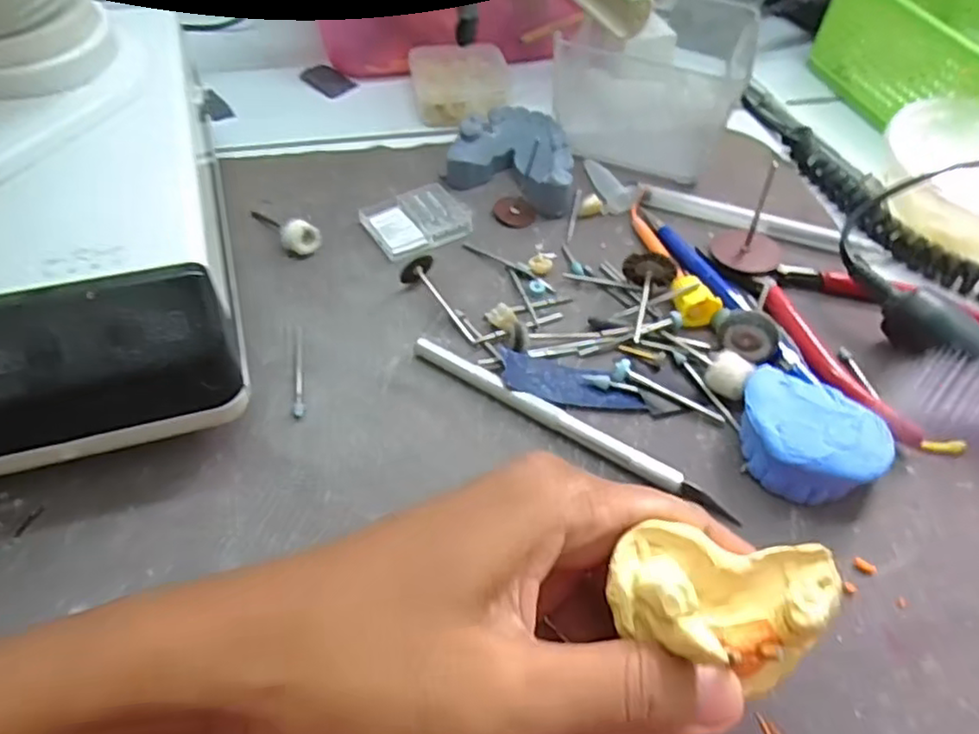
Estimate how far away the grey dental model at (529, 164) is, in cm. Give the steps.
Edge pixels: (445, 161), (573, 161)
True span ≈ 6.5 cm
Apparent span = 573 - 445 = 128 px
Focal length ≈ 680 px
Depth = focal length * true span / apparent span = 680 * 6.5 / 128 = 34.5 cm
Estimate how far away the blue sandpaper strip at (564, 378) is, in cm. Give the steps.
Edge pixels: (501, 372), (648, 407)
True span ≈ 6.0 cm
Apparent span = sqrt((648 - 501)^2 + (407 - 372)^2) = 151 px
Depth = focal length * true span / apparent span = 680 * 6.0 / 151 = 27.0 cm
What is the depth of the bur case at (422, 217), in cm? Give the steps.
Edge pixels: (372, 239), (466, 204)
True span ≈ 4.8 cm
Apparent span = sqrt((466 - 372)^2 + (239 - 204)^2) = 100 px
Depth = focal length * true span / apparent span = 680 * 4.8 / 100 = 32.6 cm
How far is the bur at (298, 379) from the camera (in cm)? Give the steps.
Edge pixels: (298, 328), (298, 420)
True span ≈ 3.6 cm
Apparent span = 420 - 328 = 92 px
Depth = focal length * true span / apparent span = 680 * 3.6 / 92 = 26.6 cm
